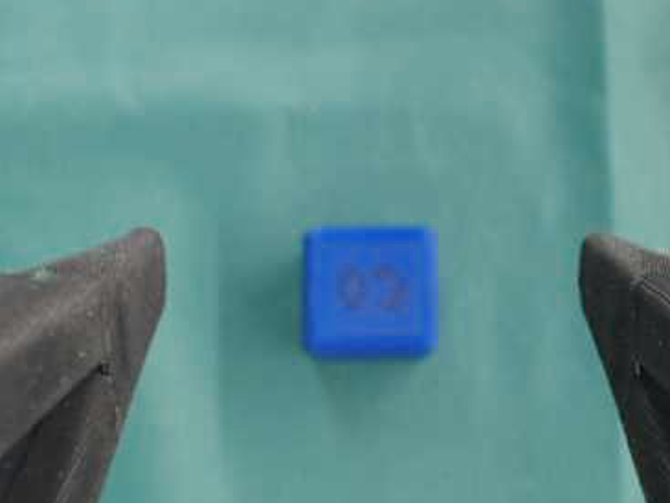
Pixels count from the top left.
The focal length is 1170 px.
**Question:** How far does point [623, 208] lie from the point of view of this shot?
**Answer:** About 39.8 cm

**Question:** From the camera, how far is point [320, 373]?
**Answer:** About 39.1 cm

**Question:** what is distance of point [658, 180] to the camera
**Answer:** About 39.9 cm

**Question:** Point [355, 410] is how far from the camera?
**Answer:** About 38.9 cm

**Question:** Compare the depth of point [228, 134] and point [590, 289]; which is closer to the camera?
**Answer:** Point [590, 289]

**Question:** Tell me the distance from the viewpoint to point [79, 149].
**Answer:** About 40.8 cm

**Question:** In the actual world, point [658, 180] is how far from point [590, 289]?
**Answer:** About 25.3 cm

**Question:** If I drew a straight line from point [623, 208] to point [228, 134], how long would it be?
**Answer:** About 13.9 cm

